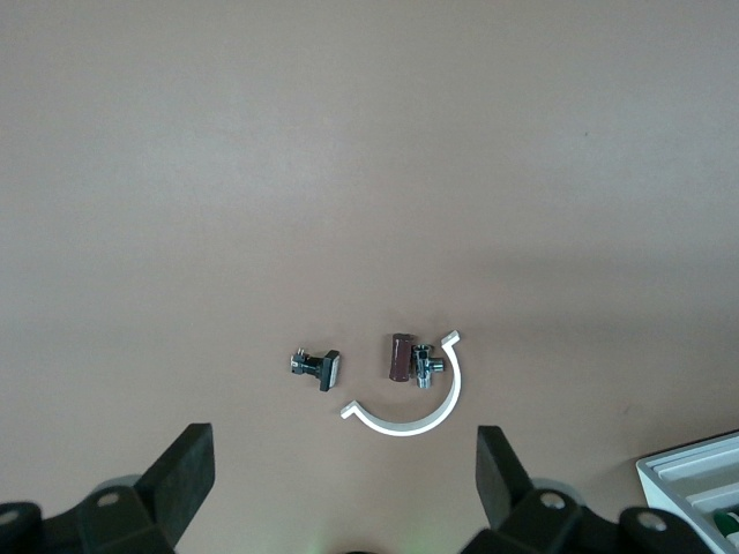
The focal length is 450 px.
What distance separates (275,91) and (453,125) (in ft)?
0.760

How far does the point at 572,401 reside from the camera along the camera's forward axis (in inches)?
24.82

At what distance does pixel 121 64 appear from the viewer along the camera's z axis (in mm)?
571

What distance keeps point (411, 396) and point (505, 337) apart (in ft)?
0.510

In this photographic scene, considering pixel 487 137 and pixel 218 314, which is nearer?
pixel 487 137

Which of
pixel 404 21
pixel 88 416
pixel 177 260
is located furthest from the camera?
pixel 88 416

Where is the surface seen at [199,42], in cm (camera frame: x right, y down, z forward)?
(-22.1, -30.4, 56.3)

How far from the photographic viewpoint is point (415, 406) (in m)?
0.641

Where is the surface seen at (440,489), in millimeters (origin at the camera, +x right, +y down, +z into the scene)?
(100, 310, 663)

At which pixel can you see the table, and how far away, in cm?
(344, 473), 66.4 cm

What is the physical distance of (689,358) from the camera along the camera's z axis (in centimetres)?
61.4

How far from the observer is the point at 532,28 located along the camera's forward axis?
0.546 metres

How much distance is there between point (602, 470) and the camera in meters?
0.647

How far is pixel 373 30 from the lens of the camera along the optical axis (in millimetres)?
553

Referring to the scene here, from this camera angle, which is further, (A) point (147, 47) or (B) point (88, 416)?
(B) point (88, 416)

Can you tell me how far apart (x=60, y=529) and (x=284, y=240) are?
51.8 centimetres

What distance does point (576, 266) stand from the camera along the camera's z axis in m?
0.596

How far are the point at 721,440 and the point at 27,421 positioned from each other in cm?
100.6
